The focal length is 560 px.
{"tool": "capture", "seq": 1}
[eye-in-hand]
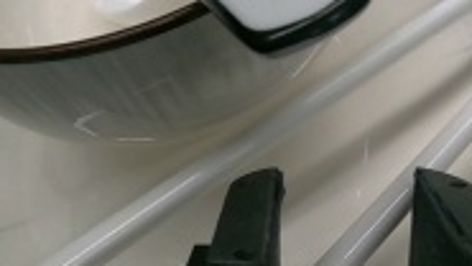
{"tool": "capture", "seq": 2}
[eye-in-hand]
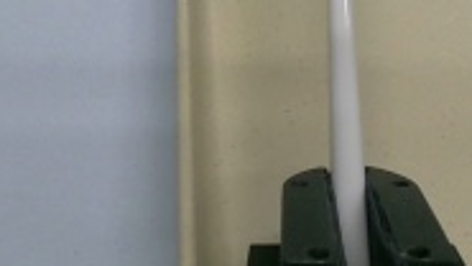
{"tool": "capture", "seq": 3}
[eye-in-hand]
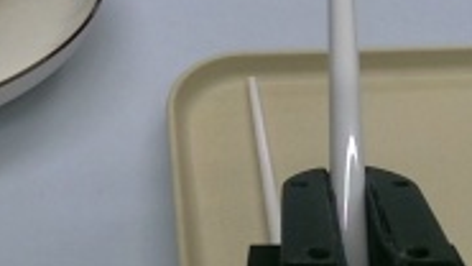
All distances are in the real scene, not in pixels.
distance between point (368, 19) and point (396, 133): 0.091 meters.
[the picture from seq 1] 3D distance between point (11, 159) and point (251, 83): 0.092 meters.
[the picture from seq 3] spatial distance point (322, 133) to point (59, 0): 0.143 meters.
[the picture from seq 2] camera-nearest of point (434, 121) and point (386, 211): Point (386, 211).
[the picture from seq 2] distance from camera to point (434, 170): 0.128 meters.
